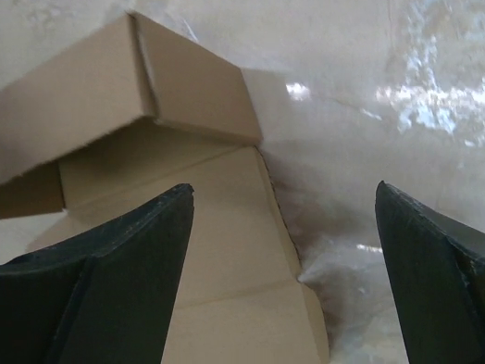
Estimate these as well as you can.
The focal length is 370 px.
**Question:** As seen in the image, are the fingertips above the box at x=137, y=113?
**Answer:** No.

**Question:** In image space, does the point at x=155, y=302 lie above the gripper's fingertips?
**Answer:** No.

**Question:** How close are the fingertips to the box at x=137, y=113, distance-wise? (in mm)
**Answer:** 65 mm.

